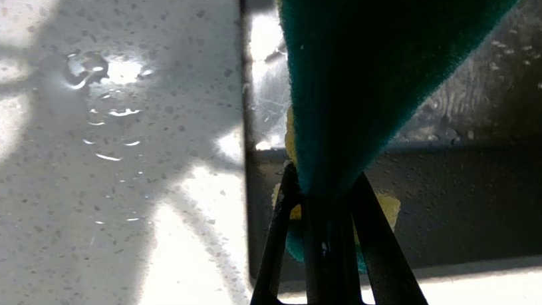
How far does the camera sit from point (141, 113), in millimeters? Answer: 225 mm or so.
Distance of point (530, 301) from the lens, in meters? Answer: Point (530, 301) sits about 0.309 m away.
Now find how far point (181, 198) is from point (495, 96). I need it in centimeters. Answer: Roughly 40.3 cm in a straight line.
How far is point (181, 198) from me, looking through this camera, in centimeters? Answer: Maybe 24.4 cm.
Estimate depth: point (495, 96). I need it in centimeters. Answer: Maybe 48.9 cm.
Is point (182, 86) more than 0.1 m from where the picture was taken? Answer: Yes.
